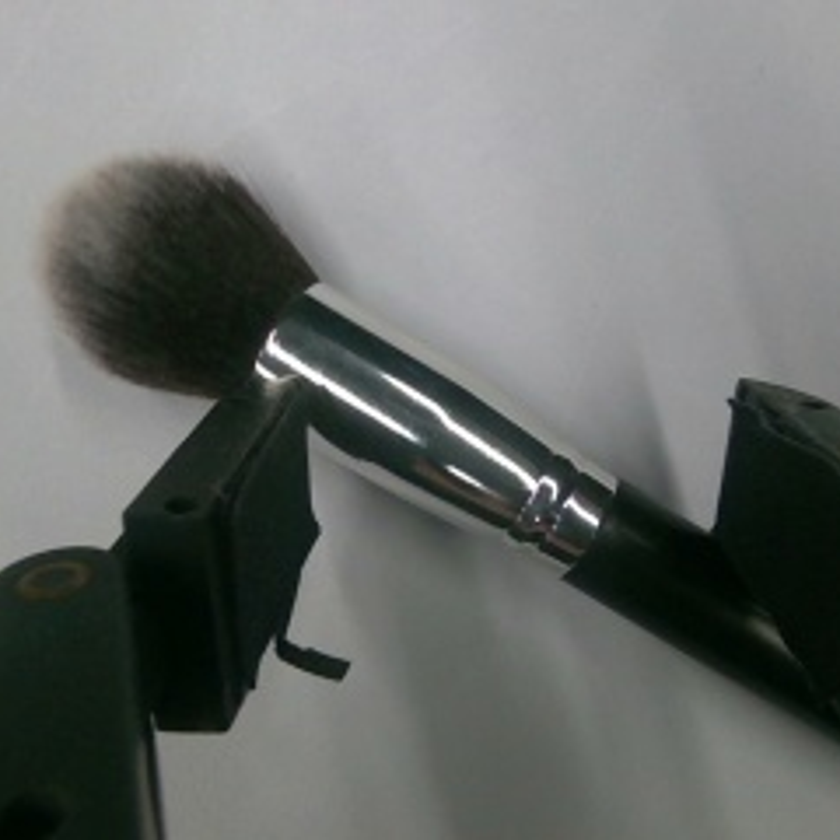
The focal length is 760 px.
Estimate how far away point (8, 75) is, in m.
0.121
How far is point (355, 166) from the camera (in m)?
0.121
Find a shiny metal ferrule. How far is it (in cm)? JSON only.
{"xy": [425, 435], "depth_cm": 10.2}
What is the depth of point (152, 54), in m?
0.121
